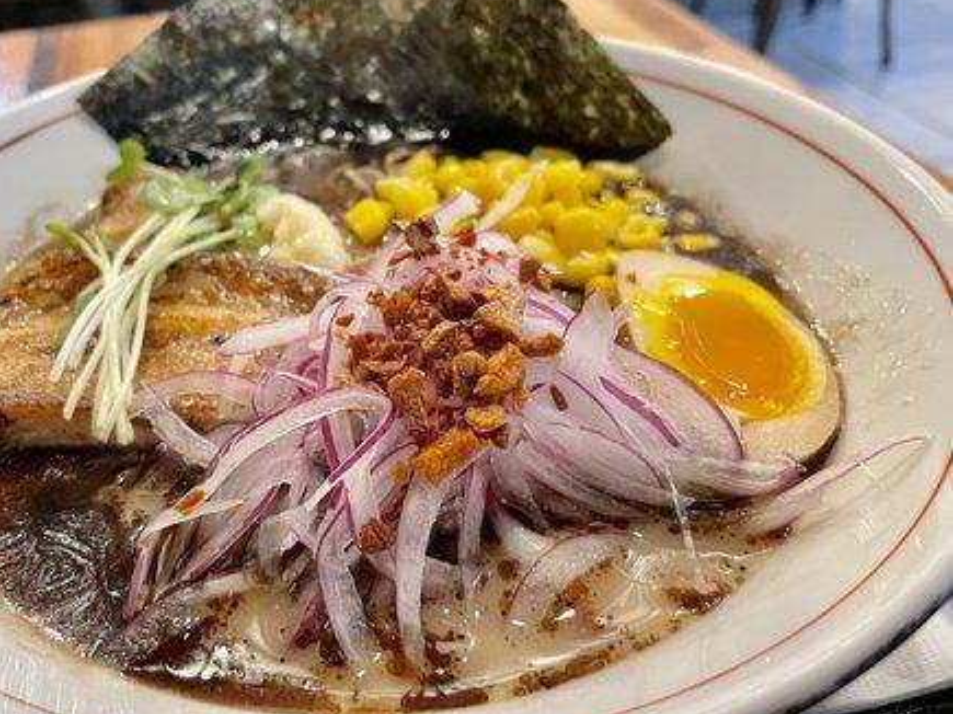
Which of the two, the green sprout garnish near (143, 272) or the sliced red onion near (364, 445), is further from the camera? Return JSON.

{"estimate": "green sprout garnish"}

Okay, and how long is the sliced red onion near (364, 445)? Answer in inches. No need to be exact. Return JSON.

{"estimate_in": 5}

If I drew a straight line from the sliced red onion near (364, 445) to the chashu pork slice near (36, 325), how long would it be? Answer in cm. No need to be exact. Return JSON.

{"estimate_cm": 8}

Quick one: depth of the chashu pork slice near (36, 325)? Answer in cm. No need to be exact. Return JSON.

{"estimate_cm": 29}

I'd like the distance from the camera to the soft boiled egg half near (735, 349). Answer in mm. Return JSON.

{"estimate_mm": 276}

